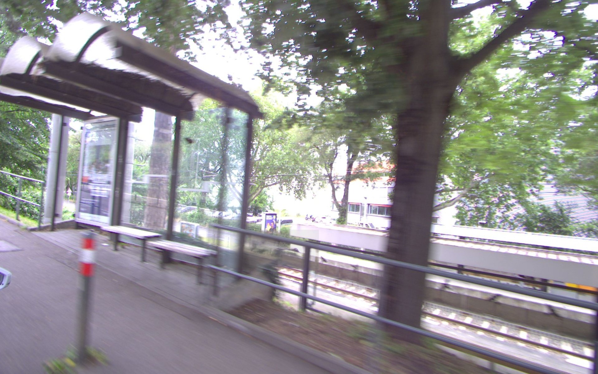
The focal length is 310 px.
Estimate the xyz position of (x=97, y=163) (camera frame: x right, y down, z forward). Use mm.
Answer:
(-3940, -592, 5987)

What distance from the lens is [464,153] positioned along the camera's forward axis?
6.96 meters

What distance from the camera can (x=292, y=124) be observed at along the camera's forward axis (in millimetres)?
8788

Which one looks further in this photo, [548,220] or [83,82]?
[548,220]

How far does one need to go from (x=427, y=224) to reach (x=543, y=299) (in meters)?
14.8

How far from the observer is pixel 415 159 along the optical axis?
3158mm

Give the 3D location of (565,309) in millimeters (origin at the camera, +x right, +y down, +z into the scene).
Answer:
(10686, 4448, 12405)

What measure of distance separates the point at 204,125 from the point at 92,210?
96.0 ft

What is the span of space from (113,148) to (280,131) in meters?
4.42

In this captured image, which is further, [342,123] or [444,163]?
[444,163]

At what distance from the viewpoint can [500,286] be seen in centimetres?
1549

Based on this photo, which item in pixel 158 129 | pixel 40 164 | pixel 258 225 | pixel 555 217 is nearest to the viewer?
pixel 158 129

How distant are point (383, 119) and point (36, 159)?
42.7ft

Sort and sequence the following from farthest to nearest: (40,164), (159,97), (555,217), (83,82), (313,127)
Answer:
(555,217), (40,164), (313,127), (159,97), (83,82)

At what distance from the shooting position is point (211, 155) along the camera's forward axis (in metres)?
44.4

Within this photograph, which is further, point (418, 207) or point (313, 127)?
point (313, 127)

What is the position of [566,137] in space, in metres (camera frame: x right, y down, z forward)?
(5.23, -1.09, 6.04)

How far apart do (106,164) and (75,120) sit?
50.5 inches

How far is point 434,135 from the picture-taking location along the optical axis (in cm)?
314

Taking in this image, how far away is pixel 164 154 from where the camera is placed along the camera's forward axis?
10169mm

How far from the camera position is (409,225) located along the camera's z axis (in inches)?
124

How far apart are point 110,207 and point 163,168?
492 cm

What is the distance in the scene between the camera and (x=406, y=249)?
313 centimetres
